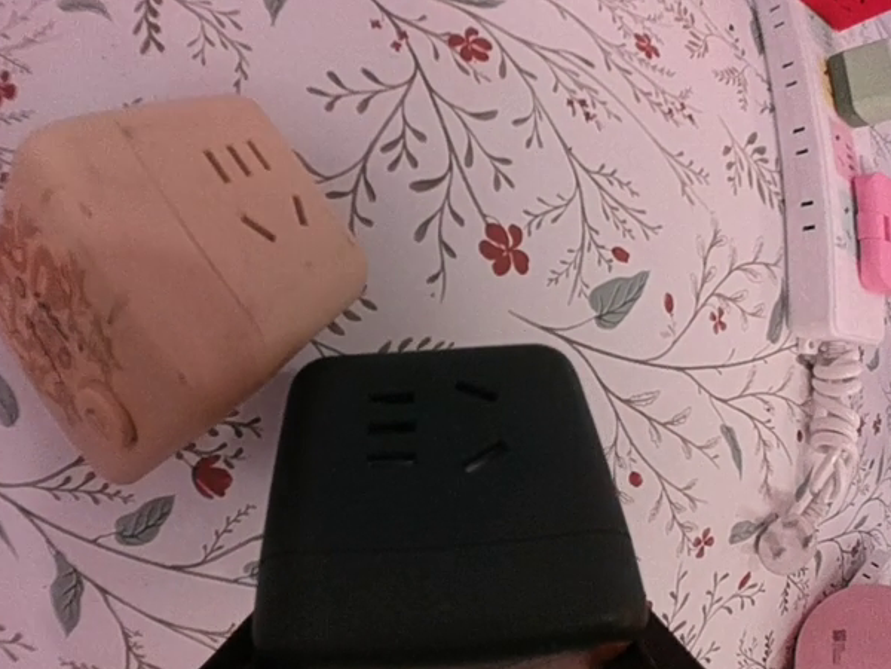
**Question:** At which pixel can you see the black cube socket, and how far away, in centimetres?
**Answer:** x=440, y=503, 7.2cm

